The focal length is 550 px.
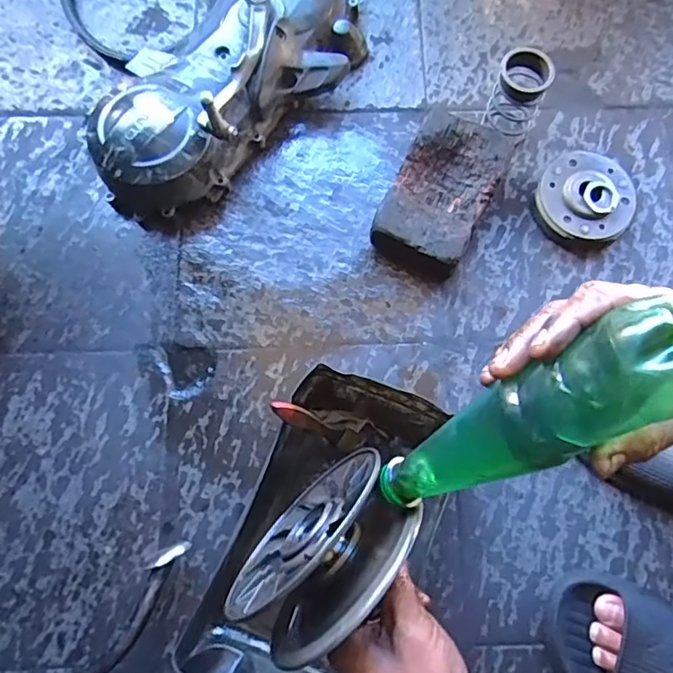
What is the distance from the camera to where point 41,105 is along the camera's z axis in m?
0.685

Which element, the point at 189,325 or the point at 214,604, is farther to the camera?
the point at 189,325

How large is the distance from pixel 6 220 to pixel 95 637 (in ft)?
1.491

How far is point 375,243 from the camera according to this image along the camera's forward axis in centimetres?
62.2

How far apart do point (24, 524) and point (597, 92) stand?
0.815 metres

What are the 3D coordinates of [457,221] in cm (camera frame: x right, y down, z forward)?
(13.6, -13.1, 59.4)

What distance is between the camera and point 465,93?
66.5 cm

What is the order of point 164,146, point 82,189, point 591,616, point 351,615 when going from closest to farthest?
point 351,615
point 591,616
point 164,146
point 82,189

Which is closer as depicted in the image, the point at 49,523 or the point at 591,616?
the point at 591,616

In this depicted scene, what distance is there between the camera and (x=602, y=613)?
0.521 meters

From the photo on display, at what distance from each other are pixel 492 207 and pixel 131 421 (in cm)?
46.7

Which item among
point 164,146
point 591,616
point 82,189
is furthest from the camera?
point 82,189

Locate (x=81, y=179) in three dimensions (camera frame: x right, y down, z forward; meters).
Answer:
(-0.298, -0.189, 0.664)

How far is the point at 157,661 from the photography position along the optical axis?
55.8cm

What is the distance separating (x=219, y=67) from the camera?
0.611 metres

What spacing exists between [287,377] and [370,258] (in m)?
0.163

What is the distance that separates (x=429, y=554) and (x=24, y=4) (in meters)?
0.832

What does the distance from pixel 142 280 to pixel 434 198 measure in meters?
0.342

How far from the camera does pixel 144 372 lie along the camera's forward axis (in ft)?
2.014

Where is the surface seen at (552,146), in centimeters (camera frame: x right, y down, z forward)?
(27.0, -23.8, 64.4)

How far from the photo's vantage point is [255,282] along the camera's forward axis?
62.8cm

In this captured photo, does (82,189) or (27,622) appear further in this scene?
(82,189)

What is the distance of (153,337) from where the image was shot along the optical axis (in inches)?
24.48
